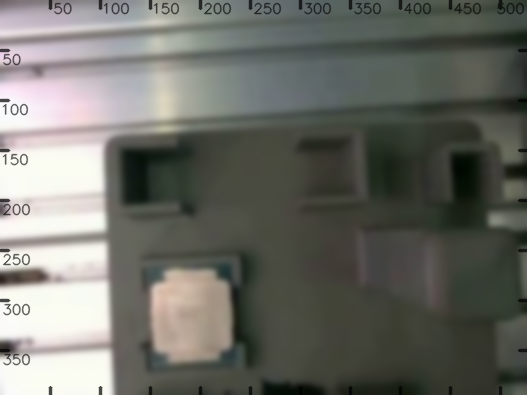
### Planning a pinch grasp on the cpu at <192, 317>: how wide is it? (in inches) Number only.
1.7

